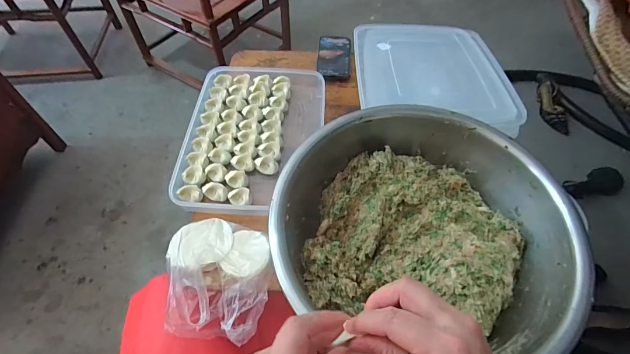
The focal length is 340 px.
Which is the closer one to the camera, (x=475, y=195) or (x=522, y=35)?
(x=475, y=195)

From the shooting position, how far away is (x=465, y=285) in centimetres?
43.7

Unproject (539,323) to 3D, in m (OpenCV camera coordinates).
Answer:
(0.265, 0.173, 0.400)

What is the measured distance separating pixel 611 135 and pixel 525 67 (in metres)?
0.545

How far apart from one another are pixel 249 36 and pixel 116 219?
116.3 centimetres

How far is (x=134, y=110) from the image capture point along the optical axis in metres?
1.489

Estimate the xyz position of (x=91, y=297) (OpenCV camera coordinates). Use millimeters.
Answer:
(-681, 367, 1034)

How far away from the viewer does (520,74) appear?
5.521ft

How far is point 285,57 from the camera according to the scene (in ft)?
2.752

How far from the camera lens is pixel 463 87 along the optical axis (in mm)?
643

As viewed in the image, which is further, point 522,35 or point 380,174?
point 522,35

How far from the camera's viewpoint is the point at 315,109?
733 millimetres

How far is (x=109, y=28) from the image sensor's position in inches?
69.76

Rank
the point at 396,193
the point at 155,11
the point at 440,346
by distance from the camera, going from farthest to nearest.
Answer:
the point at 155,11
the point at 396,193
the point at 440,346

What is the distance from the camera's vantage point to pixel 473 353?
0.690 ft

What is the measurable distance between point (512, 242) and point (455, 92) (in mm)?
303

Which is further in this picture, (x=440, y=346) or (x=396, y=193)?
(x=396, y=193)

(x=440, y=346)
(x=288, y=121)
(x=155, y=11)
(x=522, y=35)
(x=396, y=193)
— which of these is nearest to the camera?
(x=440, y=346)

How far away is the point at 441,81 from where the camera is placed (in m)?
0.676

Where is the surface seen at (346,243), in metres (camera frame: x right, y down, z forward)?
(0.048, 0.101, 0.515)

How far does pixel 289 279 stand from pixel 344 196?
17.4 cm

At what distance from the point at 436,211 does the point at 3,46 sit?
2407 millimetres

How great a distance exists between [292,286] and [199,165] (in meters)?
0.320
